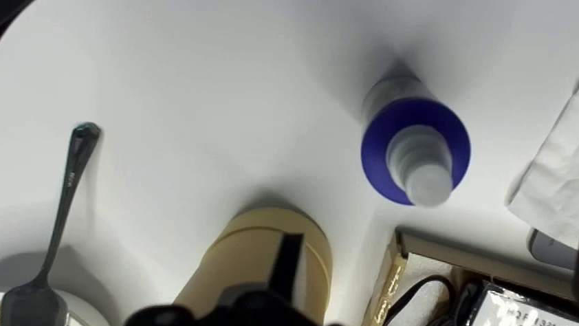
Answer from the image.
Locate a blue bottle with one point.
(414, 152)
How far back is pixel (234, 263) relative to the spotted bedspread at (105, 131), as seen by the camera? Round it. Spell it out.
No spotted bedspread in view.
